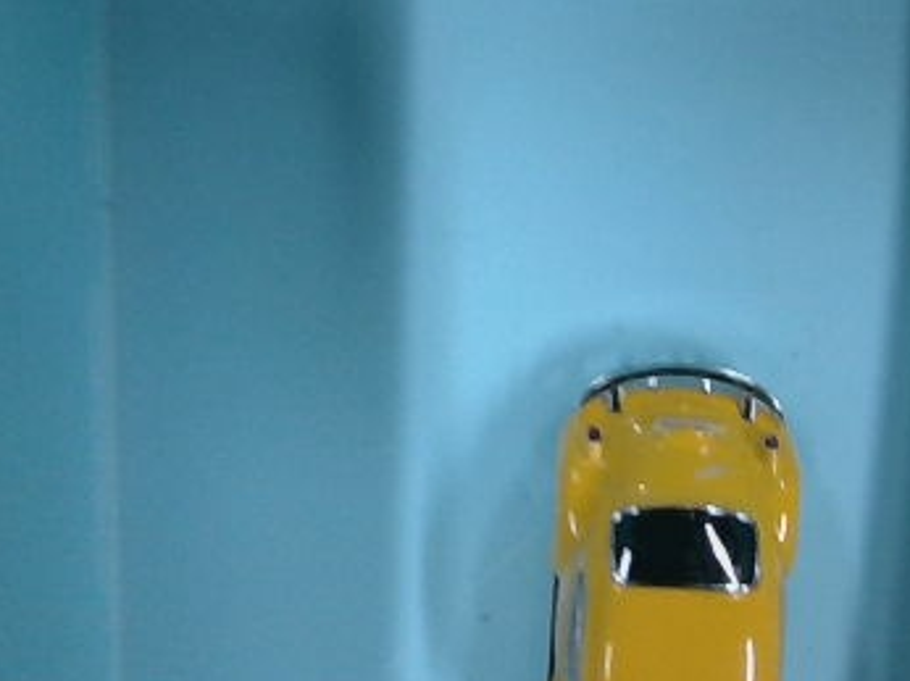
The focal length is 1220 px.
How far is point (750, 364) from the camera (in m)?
0.250
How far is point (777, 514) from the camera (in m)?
0.242
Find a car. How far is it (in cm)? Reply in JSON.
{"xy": [677, 474], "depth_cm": 22.6}
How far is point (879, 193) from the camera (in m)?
0.245
